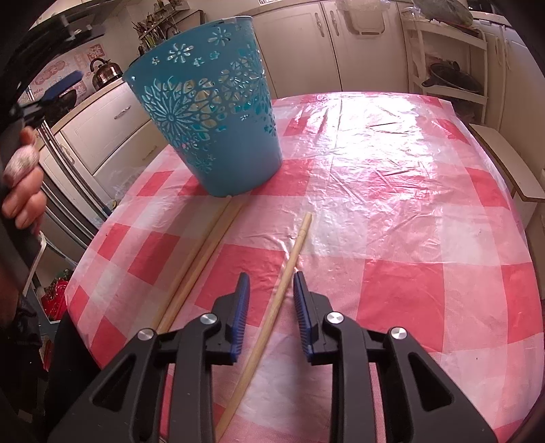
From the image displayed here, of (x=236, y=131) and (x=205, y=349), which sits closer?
(x=205, y=349)

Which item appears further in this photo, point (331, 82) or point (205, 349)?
point (331, 82)

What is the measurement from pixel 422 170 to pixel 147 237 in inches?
11.60

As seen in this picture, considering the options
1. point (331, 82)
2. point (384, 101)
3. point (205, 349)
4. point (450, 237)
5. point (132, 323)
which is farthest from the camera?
point (331, 82)

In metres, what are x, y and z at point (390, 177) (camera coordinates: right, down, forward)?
(0.106, -0.045, 0.163)

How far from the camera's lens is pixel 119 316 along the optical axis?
0.151 metres

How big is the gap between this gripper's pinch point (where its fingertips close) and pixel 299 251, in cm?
3.2

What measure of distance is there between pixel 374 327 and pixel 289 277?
0.063 metres

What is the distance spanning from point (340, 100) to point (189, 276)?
1.109 feet

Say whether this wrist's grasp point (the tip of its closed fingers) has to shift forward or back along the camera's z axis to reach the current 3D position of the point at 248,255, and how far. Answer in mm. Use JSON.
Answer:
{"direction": "forward", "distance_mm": 28}

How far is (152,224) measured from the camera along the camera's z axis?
219mm

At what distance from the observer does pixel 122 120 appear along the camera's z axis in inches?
33.94

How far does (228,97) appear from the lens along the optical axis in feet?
0.441

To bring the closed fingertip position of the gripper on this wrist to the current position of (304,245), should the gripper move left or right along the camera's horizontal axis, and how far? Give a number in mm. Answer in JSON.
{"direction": "right", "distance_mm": 22}

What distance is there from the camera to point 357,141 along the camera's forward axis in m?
0.209

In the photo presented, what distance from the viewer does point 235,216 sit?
0.187 m

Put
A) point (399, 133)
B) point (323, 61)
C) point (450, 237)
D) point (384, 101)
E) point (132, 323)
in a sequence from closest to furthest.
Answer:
point (450, 237), point (132, 323), point (399, 133), point (384, 101), point (323, 61)

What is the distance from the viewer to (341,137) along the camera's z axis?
222mm

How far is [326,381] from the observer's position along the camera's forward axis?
87 millimetres

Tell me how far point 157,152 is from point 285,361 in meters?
1.428

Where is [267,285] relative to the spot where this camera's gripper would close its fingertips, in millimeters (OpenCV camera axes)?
(-5, 2, 8)

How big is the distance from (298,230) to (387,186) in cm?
8.7

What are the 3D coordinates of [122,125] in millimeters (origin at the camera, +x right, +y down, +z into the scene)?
(-874, -598, 871)

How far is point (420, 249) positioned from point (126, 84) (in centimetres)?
148.7

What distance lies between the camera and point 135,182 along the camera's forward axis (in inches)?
12.15

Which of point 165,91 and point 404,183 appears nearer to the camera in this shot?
point 165,91

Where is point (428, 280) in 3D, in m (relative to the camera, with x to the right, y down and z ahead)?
(0.097, 0.032, 0.101)
